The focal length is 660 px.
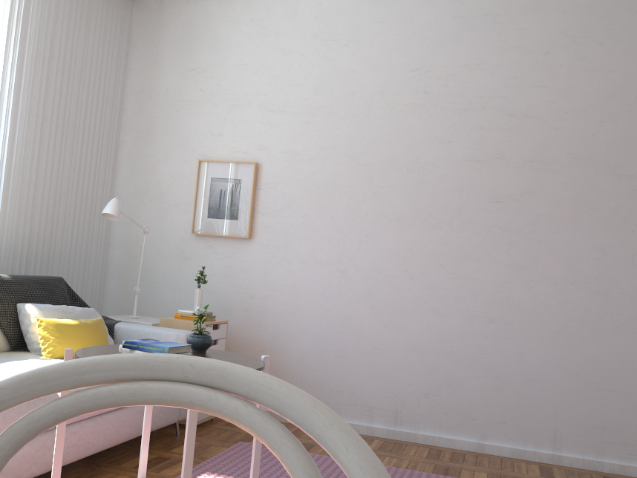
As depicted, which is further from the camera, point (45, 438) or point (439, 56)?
point (439, 56)

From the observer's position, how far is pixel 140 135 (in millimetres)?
4831

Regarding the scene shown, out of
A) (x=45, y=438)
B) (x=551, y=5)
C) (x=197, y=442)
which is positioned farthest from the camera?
(x=551, y=5)

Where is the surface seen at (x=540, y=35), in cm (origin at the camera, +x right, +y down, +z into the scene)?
(138, -126, 410)

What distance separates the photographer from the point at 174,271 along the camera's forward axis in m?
4.67

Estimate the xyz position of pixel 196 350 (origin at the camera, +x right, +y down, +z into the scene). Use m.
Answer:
(-0.43, 0.40, 2.34)

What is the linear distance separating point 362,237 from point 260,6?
5.90 ft

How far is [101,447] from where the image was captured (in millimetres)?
2944

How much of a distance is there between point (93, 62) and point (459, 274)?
2.77 meters

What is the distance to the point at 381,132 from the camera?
4.33 m

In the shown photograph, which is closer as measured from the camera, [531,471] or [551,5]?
[531,471]

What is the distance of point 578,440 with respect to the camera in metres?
3.85

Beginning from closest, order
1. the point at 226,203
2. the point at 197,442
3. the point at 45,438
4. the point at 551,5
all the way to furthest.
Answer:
the point at 45,438 < the point at 197,442 < the point at 551,5 < the point at 226,203

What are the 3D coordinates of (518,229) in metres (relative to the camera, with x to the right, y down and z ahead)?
(1.23, -0.06, 4.04)

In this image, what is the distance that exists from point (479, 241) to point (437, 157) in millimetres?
598

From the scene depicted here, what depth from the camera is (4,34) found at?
3626 millimetres

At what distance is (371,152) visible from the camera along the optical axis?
4.34m

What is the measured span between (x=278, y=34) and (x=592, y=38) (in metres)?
2.04

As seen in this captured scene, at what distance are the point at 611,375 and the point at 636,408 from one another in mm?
227

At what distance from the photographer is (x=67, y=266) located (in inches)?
168

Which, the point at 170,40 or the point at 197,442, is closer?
the point at 197,442

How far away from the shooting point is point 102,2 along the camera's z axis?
14.5 ft

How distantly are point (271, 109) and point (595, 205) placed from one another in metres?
2.20
